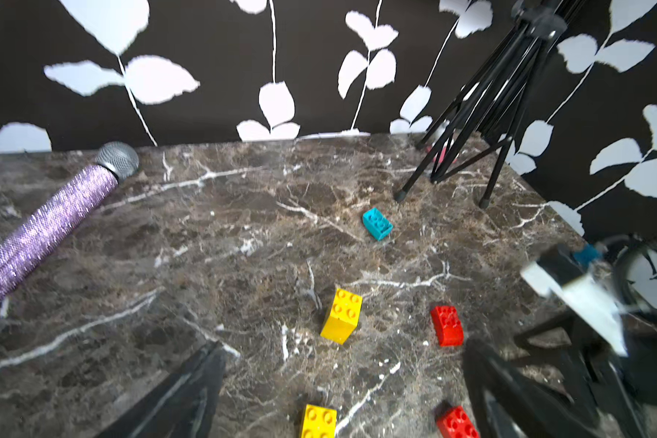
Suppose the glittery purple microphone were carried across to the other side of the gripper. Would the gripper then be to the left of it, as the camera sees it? Yes.
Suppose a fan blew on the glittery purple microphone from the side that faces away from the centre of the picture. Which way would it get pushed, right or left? Right.
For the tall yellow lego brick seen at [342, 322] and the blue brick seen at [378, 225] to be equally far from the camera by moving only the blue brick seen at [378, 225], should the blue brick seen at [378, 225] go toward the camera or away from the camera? Toward the camera.
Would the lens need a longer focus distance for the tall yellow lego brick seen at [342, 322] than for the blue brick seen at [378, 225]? No.
